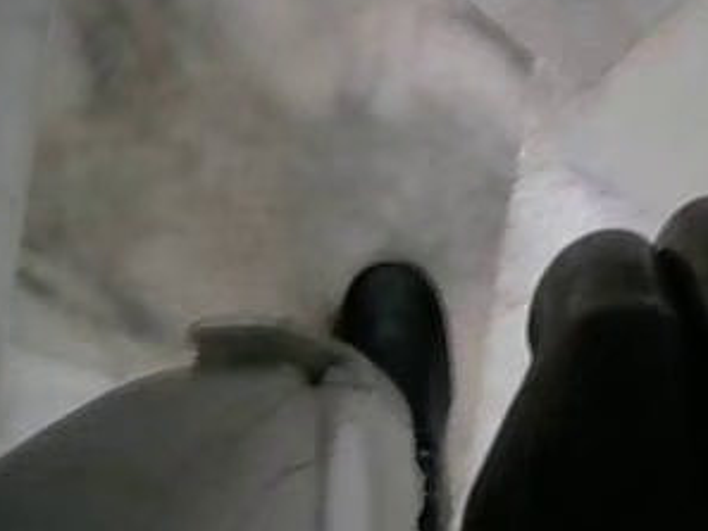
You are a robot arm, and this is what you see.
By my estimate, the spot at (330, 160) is 64.1 cm from the camera.
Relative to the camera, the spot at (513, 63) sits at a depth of 62.1 cm.
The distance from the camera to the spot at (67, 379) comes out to 67.3 cm.
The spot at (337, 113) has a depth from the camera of 63.8 cm.
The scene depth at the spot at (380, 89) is 63.4 cm.
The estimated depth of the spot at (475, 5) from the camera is 62.1 cm.
